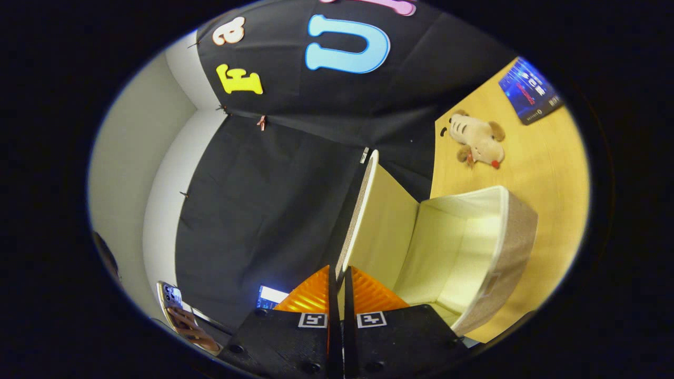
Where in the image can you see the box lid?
[376,221]

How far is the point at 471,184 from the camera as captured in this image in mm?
414

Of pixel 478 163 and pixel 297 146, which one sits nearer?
pixel 478 163

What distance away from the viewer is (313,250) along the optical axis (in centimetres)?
92.2

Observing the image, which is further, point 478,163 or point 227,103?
point 227,103

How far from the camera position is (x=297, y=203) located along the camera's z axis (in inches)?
39.33

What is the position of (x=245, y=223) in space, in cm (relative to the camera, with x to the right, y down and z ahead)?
(-60.5, 19.9, 95.8)

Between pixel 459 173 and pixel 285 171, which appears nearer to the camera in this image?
pixel 459 173

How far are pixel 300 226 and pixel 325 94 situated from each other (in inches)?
33.68

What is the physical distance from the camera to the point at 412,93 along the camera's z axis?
0.597 m

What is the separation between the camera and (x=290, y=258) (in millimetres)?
900

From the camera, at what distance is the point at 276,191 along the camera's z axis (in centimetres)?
102.3

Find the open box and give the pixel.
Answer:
(505, 247)

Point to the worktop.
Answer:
[548, 173]

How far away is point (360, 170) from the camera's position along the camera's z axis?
3.525 ft

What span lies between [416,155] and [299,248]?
38.75 inches

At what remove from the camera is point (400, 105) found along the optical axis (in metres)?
0.712

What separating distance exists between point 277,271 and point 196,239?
2.248ft

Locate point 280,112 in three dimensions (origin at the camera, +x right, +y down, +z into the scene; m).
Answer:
(-0.430, -0.680, 1.033)

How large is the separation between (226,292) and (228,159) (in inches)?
43.99
